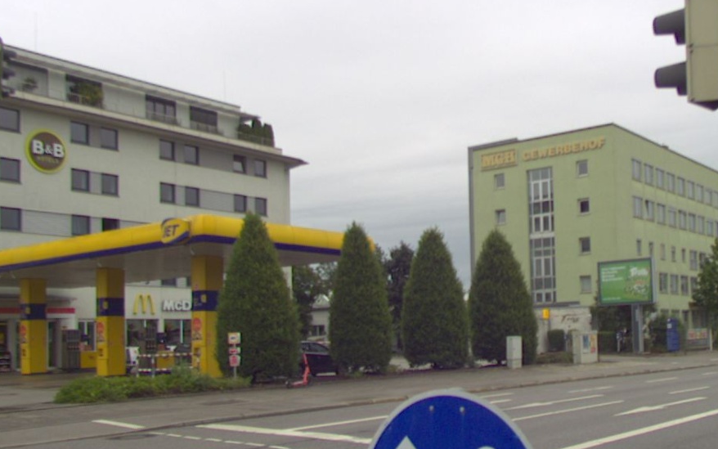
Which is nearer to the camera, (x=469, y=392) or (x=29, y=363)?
(x=469, y=392)

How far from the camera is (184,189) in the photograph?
5657 centimetres

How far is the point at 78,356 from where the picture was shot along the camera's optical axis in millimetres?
42415

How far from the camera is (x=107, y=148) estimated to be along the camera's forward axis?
56357mm

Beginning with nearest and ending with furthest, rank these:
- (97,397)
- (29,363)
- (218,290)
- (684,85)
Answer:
(684,85) < (97,397) < (218,290) < (29,363)

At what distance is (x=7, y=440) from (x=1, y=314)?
33.9 metres

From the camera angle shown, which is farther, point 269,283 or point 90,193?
point 90,193

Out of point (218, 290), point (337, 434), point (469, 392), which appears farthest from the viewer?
point (218, 290)

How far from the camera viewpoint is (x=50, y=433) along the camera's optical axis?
16083 millimetres

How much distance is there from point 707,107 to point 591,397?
711 inches

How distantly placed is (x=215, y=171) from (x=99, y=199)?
30.5ft

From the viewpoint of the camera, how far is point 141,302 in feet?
174

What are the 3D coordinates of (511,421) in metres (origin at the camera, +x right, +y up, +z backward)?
(2.90, -3.63, -15.05)

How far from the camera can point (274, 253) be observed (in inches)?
1053

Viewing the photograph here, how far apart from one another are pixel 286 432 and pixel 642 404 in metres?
8.37

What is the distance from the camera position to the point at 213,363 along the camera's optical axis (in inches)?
1241

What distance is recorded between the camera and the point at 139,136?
54.5 metres

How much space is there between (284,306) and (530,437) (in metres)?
14.6

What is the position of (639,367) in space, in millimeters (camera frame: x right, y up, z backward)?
(13969, -6892, -39259)

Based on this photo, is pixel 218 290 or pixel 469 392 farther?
pixel 218 290

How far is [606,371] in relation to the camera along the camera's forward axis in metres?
35.6

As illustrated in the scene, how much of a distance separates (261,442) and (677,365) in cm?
3463

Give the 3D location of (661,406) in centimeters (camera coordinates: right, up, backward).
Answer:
(637, -373, -1651)
